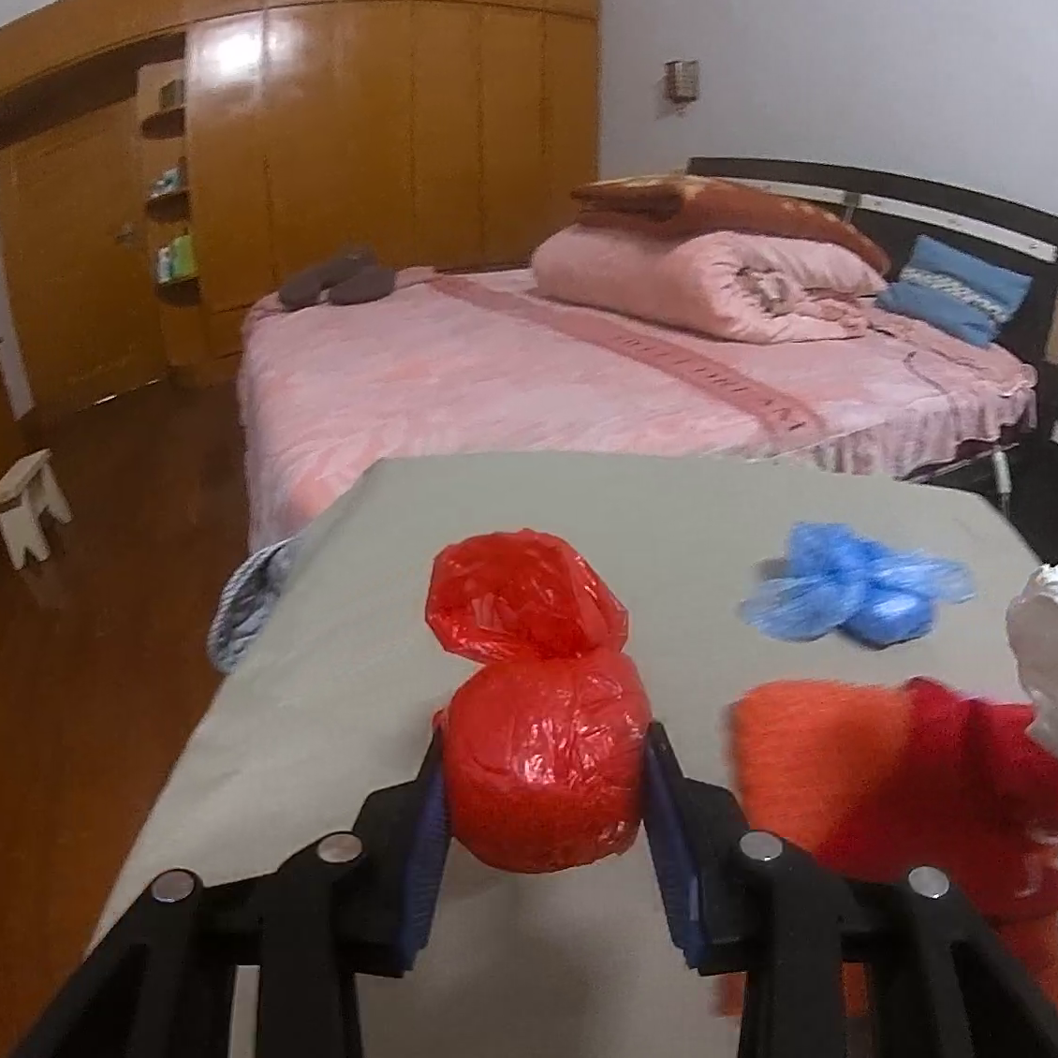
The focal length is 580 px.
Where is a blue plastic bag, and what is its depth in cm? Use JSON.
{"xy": [841, 580], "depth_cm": 28.2}
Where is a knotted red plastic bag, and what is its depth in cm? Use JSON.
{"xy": [545, 732], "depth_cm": 10.4}
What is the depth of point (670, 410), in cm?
72.1
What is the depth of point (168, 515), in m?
1.458
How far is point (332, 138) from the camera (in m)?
2.036
